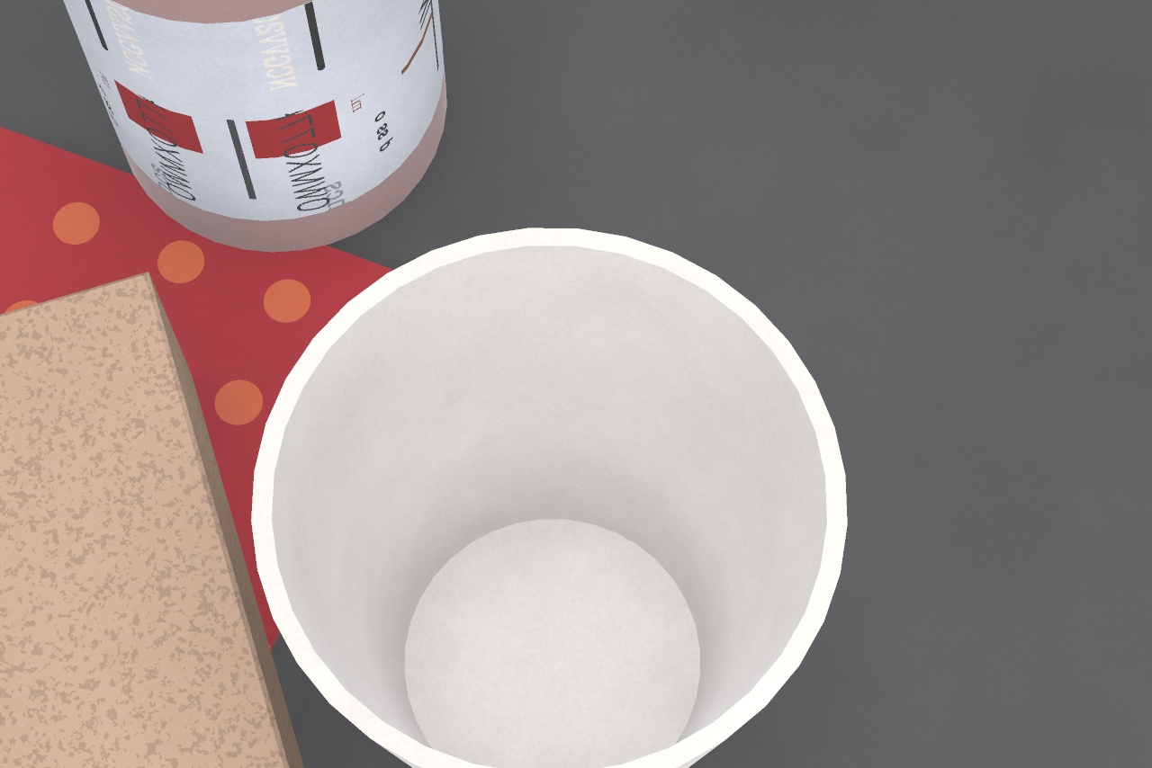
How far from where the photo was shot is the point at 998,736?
42.6 cm

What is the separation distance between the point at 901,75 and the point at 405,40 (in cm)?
11.8

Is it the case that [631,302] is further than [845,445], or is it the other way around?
[845,445]

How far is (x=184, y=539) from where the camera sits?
15.09 inches

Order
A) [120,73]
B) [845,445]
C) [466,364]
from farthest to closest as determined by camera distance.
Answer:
[845,445] > [120,73] > [466,364]

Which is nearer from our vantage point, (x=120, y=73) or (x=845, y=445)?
(x=120, y=73)

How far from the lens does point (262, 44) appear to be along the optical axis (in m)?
0.382

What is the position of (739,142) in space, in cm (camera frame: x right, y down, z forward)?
(3.4, -5.0, 47.1)

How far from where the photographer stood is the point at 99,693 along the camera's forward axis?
0.374 metres

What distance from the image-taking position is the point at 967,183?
46.8 centimetres

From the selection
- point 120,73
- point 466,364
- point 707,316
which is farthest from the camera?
point 120,73

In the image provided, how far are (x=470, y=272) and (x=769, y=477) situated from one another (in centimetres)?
5.9

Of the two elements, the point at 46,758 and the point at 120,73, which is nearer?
the point at 46,758

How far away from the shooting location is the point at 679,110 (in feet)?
1.553

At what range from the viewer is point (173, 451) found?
38.9cm

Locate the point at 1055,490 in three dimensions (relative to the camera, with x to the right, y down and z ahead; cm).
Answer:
(9.3, 2.1, 44.4)

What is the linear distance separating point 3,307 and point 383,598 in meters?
0.107

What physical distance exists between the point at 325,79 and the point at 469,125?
75 millimetres

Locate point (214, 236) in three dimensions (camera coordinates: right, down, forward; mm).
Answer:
(-72, -30, 457)

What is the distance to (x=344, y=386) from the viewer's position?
0.356 meters

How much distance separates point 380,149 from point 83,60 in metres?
0.081

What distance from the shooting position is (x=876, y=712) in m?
0.428

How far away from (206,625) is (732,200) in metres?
0.150
